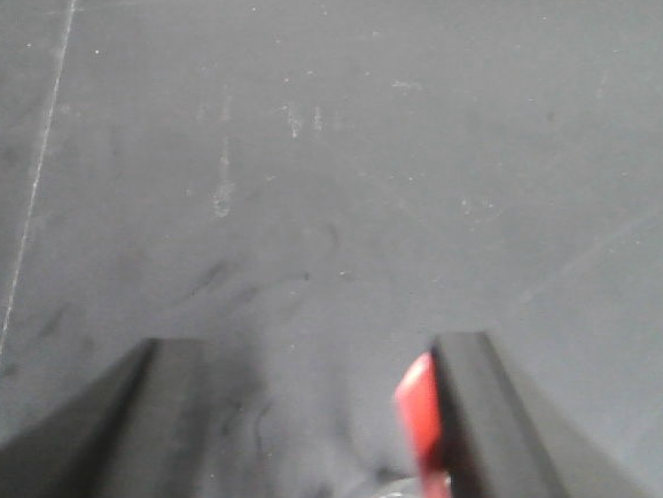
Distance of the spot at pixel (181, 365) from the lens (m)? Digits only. 0.097
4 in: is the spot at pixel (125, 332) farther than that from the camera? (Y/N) Y
